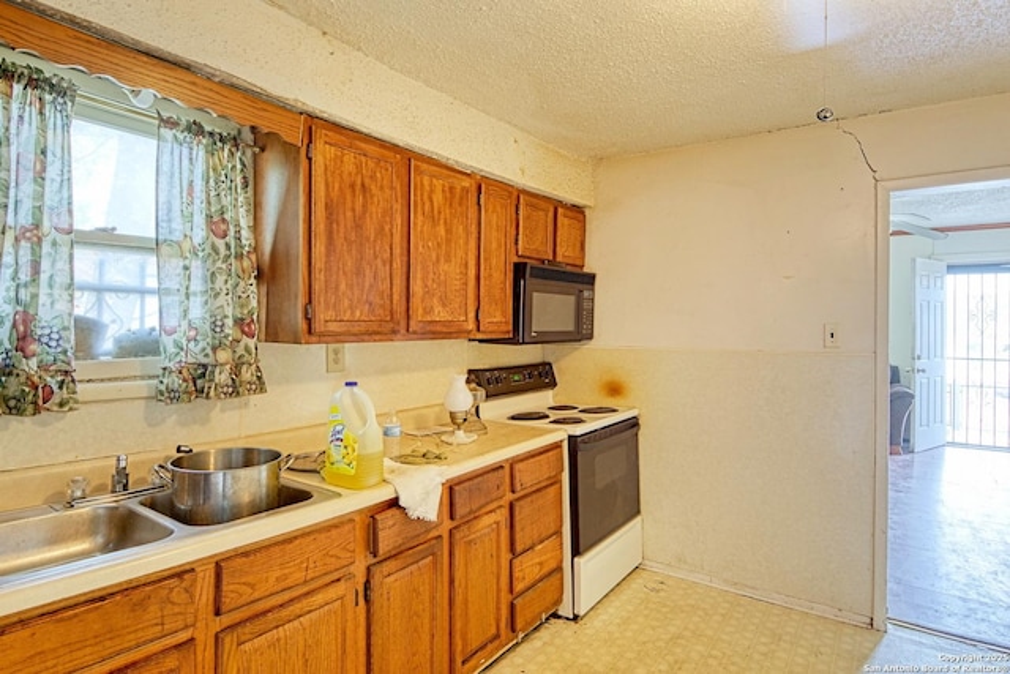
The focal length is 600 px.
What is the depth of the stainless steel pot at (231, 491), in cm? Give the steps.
Edges: (159, 476), (290, 459)
True size: about 34.0 cm
Apparent size = sqrt((290 - 159)^2 + (476 - 459)^2) = 132 px
Depth = focal length * true size / apparent size = 600 * 34.0 / 132 = 154.5 cm
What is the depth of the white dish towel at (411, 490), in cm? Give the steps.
Edges: (415, 465), (415, 519)
True size: about 16.6 cm
Apparent size = 519 - 465 = 54 px
Depth = focal length * true size / apparent size = 600 * 16.6 / 54 = 184.4 cm
